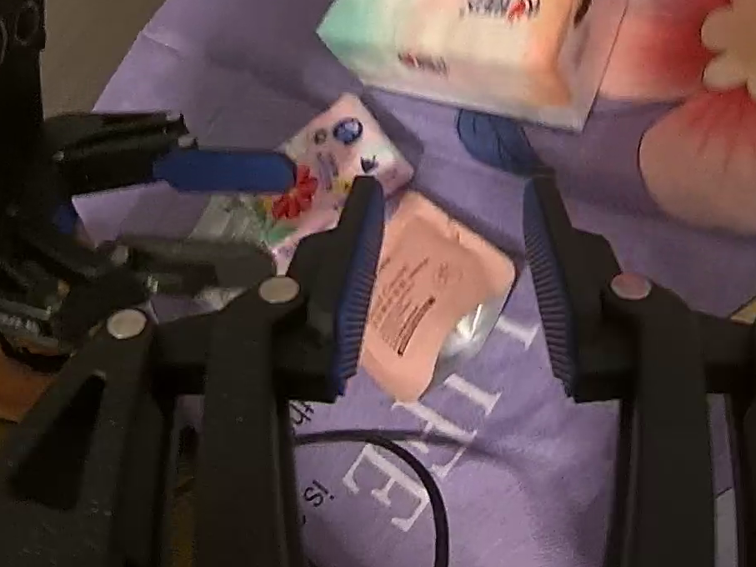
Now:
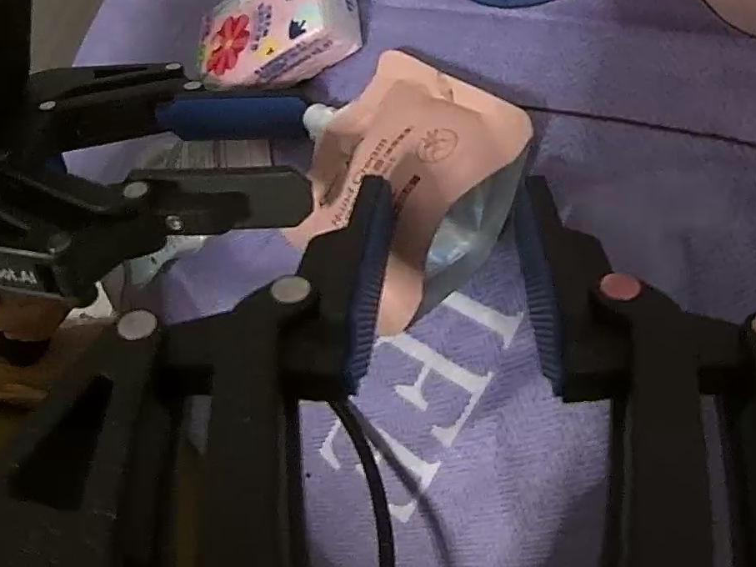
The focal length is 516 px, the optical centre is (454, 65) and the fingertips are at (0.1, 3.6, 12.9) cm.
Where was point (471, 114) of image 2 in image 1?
[471, 254]
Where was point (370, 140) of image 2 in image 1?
[395, 263]
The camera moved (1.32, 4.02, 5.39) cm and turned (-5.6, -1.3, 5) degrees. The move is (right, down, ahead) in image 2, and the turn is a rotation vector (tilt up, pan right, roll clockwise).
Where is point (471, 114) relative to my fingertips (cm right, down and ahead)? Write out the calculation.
In image 1: (471, 254)
Lens distortion: too large to triangulate
Depth ≈ 13.3 cm
Right of the camera = (x − centre x) × depth ÷ focal length = (471 − 454) × 13.3 ÷ 516 = 0.4 cm
Down from the camera = (y − centre y) × depth ÷ focal length = (114 − 65) × 13.3 ÷ 516 = 1.3 cm
Offset = (right, down, depth) − fingertips = (0.4, 1.3, 13.3) − (0.1, 3.6, 12.9) = (0.3, -2.3, 0.4) cm
Between the fingers? no
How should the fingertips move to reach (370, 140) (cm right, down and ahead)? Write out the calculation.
In image 1: (395, 263)
Lens distortion: too large to triangulate
Depth ≈ 14.4 cm
Right of the camera = (x − centre x) × depth ÷ focal length = (370 − 454) × 14.4 ÷ 516 = -2.3 cm
Down from the camera = (y − centre y) × depth ÷ focal length = (140 − 65) × 14.4 ÷ 516 = 2.1 cm
Offset = (right, down, depth) − fingertips = (-2.3, 2.1, 14.4) − (0.1, 3.6, 12.9) = (-2.4, -1.5, 1.5) cm
Between the fingers? no
